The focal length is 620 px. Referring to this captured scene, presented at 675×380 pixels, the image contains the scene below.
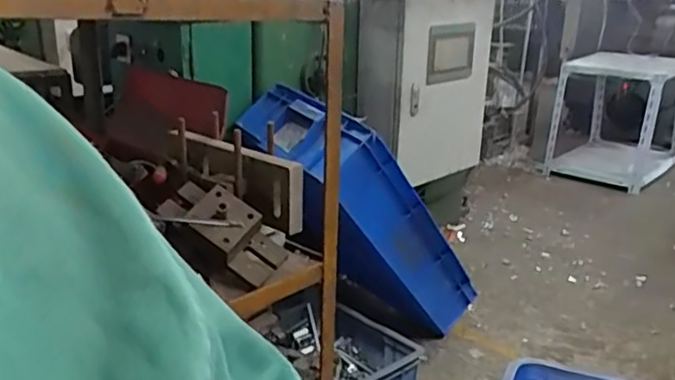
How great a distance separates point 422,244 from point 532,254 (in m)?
0.95

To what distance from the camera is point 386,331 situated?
133.7cm

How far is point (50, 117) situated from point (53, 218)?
39 mm

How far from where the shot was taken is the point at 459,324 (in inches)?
66.73

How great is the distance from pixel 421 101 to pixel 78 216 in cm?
151.4

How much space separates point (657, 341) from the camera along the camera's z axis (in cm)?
163.9

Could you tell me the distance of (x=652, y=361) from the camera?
1.55 metres

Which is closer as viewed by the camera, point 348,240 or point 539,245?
point 348,240

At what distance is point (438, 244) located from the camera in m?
1.45

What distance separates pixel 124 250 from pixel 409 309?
142.8 centimetres

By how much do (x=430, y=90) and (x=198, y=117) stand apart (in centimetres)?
73.4

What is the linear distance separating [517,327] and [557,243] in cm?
76.6

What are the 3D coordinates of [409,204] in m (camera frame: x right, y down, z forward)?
(0.153, 0.030, 1.326)

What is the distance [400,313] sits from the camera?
1701 mm

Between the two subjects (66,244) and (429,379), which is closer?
(66,244)

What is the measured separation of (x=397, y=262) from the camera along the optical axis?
1.39 meters

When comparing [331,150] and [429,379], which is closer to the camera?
[331,150]

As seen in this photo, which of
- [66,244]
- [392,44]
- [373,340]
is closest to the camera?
[66,244]

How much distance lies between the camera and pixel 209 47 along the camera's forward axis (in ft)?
4.90

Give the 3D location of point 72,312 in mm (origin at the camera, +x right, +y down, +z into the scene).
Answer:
(-94, 43, 222)

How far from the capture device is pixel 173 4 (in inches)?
25.09

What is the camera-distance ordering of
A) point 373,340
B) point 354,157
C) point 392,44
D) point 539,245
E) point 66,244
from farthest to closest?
point 539,245
point 392,44
point 373,340
point 354,157
point 66,244

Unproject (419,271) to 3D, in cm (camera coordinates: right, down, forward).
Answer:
(19.0, 18.8, 143.8)
